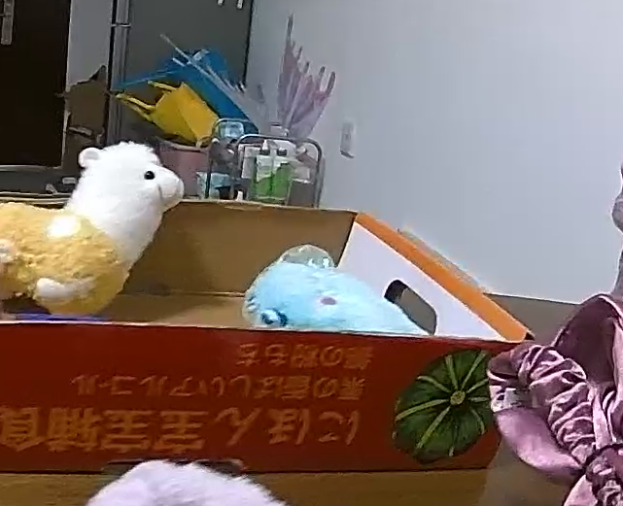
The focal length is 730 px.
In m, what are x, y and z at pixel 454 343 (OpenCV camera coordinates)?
(0.062, 0.037, 0.308)

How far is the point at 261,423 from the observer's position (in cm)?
29.3

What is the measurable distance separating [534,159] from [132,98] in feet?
6.056

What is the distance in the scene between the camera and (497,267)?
122.1 centimetres

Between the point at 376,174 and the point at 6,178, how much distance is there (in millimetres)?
3157

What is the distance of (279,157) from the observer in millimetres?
1911

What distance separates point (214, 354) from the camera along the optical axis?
274 millimetres

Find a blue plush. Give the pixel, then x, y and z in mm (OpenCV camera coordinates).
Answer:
[320,300], at (4, 21, 332)

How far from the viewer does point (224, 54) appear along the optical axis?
2.915 meters

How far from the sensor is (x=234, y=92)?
7.635 feet

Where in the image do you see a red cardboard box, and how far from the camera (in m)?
(139, 417), 0.273 m

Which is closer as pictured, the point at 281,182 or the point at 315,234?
the point at 315,234

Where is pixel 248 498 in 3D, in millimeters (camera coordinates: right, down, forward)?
(-16, 67, 190)

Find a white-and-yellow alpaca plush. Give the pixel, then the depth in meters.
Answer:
[86, 232], 0.400 meters

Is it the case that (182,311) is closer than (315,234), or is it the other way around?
(182,311)

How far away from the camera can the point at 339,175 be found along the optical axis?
6.379 ft

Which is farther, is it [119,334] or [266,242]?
[266,242]

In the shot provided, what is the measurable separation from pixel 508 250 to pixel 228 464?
982 millimetres

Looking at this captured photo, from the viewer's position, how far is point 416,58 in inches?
60.69

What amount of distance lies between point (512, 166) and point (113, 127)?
2.025m

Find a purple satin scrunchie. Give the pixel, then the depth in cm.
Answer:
(613, 417), 22.0 cm
